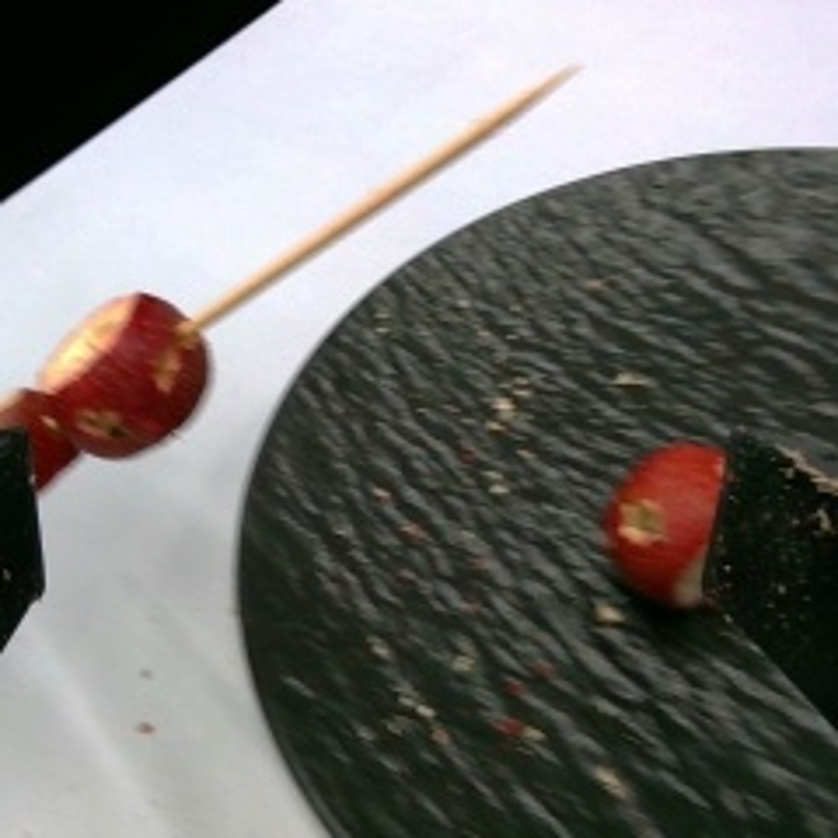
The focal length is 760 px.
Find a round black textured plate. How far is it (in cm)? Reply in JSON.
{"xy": [801, 288], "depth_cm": 18.4}
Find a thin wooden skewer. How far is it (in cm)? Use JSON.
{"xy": [535, 96], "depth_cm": 29.9}
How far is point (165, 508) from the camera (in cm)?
23.5
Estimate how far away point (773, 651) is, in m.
0.08
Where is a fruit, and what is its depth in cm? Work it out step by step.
Location: (668, 494)
Opposite edges: (645, 594), (673, 446)
Apparent size = sqrt((673 - 645)^2 + (594 - 446)^2) = 151 px
Real size ≈ 2.8 cm
Distance = focal length * real size / apparent size = 760 * 2.8 / 151 = 14.1 cm
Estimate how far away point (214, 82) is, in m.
0.46
